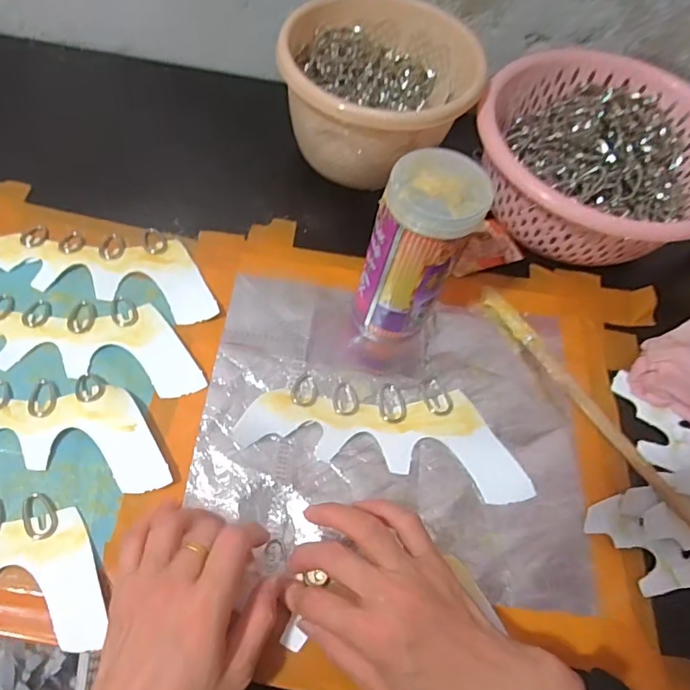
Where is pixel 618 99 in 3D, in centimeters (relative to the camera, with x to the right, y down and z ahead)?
(24.6, -21.9, 56.0)

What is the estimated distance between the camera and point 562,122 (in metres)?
0.55

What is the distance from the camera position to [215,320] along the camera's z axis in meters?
0.42

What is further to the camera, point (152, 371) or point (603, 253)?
point (603, 253)

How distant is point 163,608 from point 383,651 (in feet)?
0.39

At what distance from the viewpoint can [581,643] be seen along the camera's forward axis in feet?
1.12

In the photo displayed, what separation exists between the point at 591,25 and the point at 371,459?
45.6 cm

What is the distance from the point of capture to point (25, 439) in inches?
13.28

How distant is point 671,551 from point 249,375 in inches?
12.80

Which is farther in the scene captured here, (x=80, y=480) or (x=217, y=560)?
(x=80, y=480)

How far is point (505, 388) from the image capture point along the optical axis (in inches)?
17.18

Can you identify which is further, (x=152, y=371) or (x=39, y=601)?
(x=152, y=371)

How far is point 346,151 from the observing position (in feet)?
1.59

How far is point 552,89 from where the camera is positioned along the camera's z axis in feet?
1.89

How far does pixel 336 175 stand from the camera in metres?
0.50

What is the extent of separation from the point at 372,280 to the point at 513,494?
0.19 m

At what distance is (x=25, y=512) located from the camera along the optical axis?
31.1 centimetres

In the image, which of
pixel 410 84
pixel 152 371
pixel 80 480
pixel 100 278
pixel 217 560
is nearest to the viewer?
pixel 217 560

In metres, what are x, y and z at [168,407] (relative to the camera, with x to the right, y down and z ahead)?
(-0.134, 0.049, 0.373)

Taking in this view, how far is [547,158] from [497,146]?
8.0cm

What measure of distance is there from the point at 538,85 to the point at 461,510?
418mm

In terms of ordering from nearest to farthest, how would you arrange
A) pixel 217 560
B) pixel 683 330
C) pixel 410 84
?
pixel 217 560
pixel 683 330
pixel 410 84

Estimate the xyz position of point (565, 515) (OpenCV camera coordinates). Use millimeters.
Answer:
(157, 127, 388)
